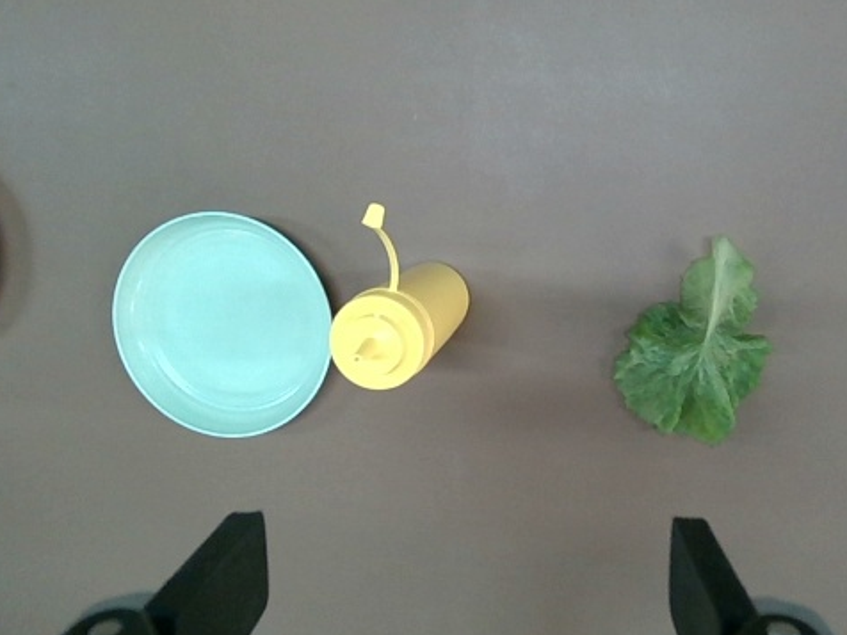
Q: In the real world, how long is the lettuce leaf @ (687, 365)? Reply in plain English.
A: It's 0.157 m long.
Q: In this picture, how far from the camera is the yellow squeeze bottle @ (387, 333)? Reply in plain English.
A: Close to 0.422 m.
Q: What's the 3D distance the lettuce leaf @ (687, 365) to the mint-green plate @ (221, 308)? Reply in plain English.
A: It's about 0.403 m.
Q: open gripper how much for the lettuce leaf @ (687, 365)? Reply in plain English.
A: My estimate is 0.106 m.
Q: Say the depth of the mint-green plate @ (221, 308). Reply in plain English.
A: Around 0.603 m.
